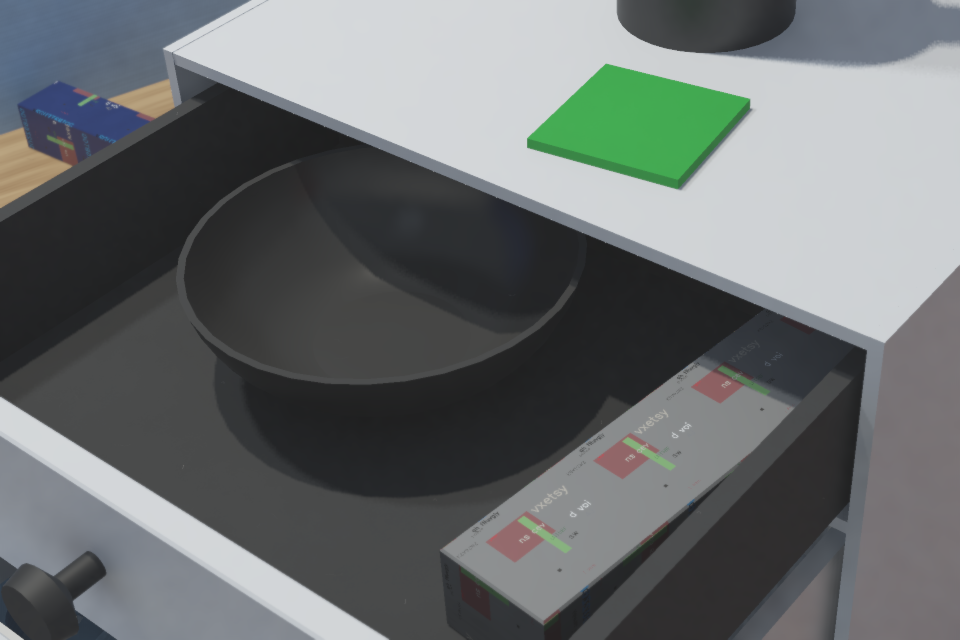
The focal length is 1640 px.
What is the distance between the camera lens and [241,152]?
0.735 m

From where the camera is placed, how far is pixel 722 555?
50.6 centimetres

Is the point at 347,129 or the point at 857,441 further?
the point at 347,129

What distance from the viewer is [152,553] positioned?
1.613 feet

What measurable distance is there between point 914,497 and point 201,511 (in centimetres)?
26.2

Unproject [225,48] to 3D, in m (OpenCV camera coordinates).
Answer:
(-0.109, -0.116, 0.699)

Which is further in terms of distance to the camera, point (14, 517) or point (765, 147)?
point (765, 147)

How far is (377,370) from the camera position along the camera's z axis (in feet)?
2.114

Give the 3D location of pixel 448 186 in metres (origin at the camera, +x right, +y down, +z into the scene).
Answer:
(-0.013, -0.057, 0.693)

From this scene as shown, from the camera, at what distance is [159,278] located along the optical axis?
70.8 cm

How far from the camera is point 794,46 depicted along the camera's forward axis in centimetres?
67.2

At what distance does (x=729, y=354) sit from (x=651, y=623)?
0.138 metres

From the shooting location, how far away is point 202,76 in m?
0.717

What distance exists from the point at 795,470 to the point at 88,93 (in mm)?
887

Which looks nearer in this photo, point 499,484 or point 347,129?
point 499,484

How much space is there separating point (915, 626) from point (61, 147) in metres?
0.823

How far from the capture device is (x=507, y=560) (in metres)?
0.516

